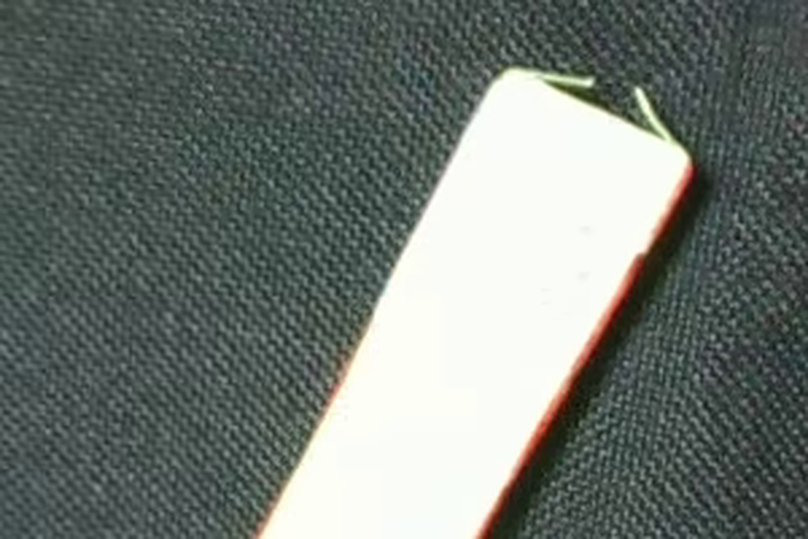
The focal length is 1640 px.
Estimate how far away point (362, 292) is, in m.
0.25
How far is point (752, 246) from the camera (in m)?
0.24
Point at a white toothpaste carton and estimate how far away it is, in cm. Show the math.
Pixel: (556, 195)
Endpoints: (324, 420), (490, 514)
Span in pixels = √((490 - 324)² + (514 - 420)²) = 191 px
Actual span ≈ 2.8 cm
Depth = focal length × actual span / span in pixels = 1640 × 2.8 / 191 = 24.0 cm
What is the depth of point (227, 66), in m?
0.25
